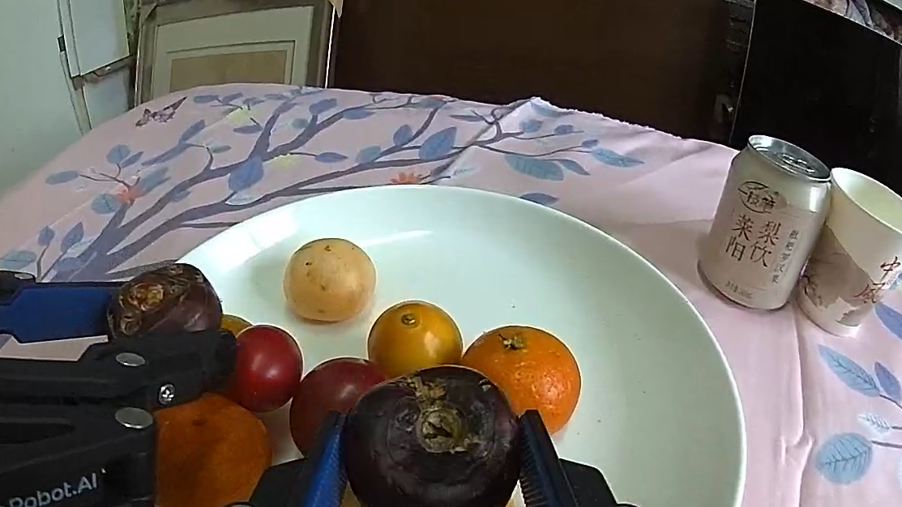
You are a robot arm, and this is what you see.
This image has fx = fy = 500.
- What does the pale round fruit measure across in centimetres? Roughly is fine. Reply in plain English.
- The real width of the pale round fruit is roughly 4 centimetres.
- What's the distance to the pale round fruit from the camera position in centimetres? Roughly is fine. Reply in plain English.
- The distance from the camera to the pale round fruit is 22 centimetres.
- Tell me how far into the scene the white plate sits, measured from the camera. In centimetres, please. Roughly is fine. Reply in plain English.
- The white plate sits 21 centimetres from the camera.
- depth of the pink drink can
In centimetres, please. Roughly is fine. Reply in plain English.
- The photo places the pink drink can at a depth of 22 centimetres.
